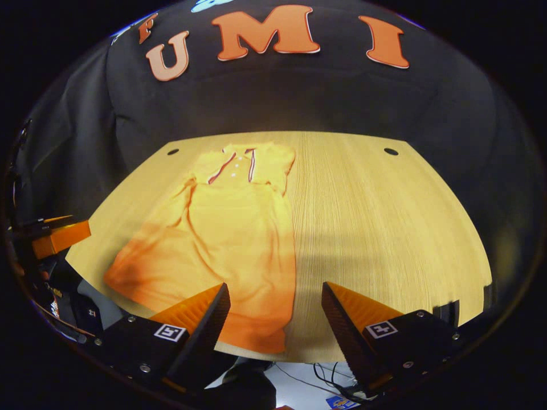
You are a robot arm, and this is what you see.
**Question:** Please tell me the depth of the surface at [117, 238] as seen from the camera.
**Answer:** Approx. 248 mm.

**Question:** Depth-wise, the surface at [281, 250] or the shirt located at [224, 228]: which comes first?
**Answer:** The surface at [281, 250].

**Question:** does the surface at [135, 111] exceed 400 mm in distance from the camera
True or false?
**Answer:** True.

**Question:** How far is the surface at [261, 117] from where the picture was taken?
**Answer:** Approx. 645 mm.

